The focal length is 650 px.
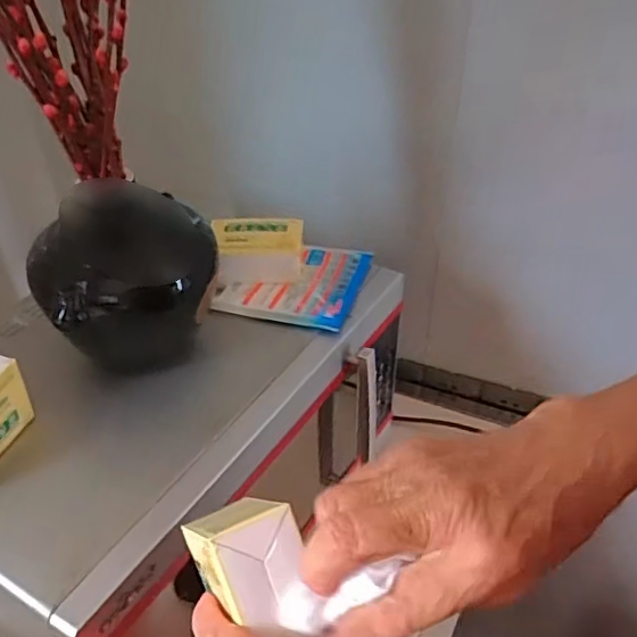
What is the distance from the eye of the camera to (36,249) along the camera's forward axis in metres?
0.548

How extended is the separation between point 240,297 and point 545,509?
1.556 ft

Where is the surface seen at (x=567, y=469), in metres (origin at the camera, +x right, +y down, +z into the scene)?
(0.097, 0.061, 0.263)

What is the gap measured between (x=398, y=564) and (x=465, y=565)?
0.028 metres

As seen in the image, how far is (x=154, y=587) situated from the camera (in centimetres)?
45.2

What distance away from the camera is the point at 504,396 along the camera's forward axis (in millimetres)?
994

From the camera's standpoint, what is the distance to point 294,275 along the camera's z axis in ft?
2.336

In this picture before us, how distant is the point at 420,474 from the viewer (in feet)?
0.852

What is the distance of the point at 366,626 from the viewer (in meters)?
0.246

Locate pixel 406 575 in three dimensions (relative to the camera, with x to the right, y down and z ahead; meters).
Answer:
(0.033, 0.099, 0.243)

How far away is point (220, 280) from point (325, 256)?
12.3 cm

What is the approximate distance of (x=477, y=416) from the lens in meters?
0.957

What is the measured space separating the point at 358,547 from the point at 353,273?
0.500 meters

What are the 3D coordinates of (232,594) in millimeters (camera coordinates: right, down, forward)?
(-36, 118, 260)

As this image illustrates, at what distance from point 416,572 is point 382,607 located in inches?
0.75

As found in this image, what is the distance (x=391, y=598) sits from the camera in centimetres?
24.0

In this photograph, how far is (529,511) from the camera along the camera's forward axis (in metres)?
0.245

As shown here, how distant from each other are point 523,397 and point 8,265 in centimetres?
81.2

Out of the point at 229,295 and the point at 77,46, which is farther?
the point at 229,295
